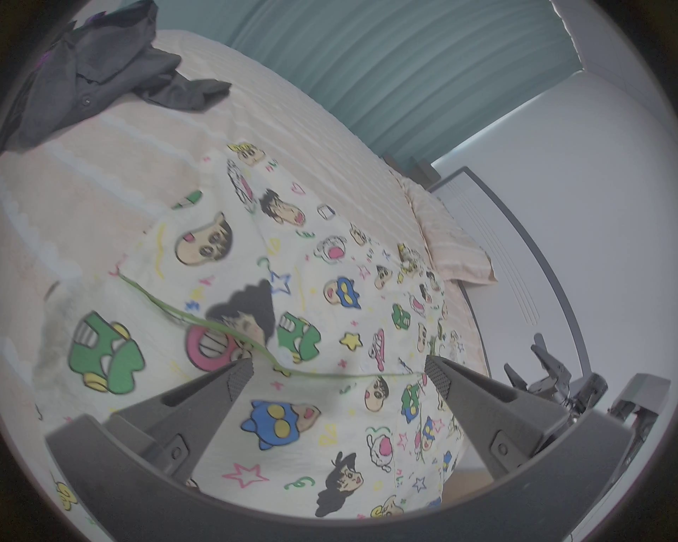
1. how far away is the spot at (435, 286) from the camera in this shot
[cm] No need to be exact. Answer in a sentence.
The depth is 44 cm.
2. how far away is the spot at (342, 381) from the camera in this shot
[cm] No need to be exact. Answer in a sentence.
The depth is 16 cm.
3. how far away is the spot at (183, 370) from the camera in this shot
[cm] No need to be exact. Answer in a sentence.
The depth is 8 cm.
4. how far away is the spot at (416, 401) from the camera in this shot
[cm] No need to be exact. Answer in a sentence.
The depth is 21 cm.
5. how far away is the spot at (306, 123) from the camera in this shot
[cm] No need to be exact. Answer in a sentence.
The depth is 44 cm.
